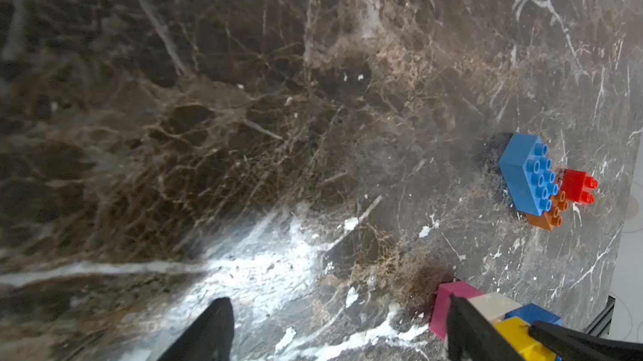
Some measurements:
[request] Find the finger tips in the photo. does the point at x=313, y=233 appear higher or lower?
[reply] higher
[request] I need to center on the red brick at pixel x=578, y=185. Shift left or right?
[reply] right
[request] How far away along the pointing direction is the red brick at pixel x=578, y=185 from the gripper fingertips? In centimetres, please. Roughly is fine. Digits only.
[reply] 20
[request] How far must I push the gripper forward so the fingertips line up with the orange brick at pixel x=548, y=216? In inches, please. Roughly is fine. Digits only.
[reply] 6
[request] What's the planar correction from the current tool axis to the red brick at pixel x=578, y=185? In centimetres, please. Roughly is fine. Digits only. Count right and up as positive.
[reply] (26, -8)
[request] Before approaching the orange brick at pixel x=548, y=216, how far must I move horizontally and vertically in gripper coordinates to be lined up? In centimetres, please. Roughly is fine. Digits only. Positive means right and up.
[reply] (19, -8)
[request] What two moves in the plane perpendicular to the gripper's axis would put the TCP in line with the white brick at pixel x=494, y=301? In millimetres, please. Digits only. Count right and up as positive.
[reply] (106, -83)
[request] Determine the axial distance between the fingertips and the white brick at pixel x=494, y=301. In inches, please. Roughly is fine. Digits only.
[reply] 3
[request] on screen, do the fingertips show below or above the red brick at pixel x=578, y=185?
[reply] below
